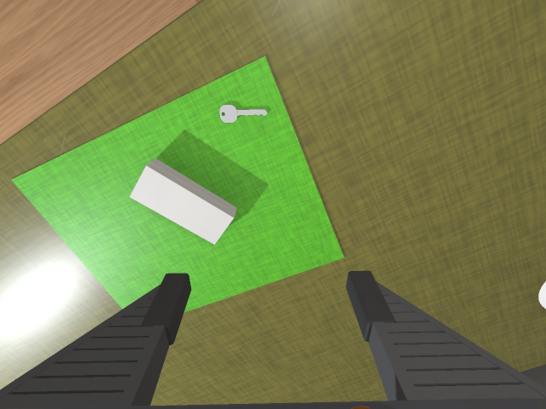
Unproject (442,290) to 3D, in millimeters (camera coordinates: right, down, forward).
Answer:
(252, 128, 420)

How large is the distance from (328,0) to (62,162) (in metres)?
0.34

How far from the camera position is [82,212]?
364 millimetres

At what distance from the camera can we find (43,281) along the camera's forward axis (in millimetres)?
413

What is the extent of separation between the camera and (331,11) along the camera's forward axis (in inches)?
10.86

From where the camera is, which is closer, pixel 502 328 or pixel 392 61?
pixel 392 61

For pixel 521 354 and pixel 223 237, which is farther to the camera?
pixel 521 354

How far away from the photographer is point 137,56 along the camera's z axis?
0.29 m

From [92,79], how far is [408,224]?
41.1cm

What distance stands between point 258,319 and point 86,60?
0.96 m

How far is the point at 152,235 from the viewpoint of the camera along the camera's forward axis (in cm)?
37.8

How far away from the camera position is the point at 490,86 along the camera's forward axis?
0.997ft

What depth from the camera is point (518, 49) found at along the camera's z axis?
29.0cm

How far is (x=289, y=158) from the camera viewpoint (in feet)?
1.10

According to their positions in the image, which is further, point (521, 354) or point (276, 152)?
point (521, 354)

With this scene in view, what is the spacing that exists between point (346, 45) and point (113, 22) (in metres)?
0.88

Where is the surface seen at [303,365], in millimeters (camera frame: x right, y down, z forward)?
(52, 280, 489)
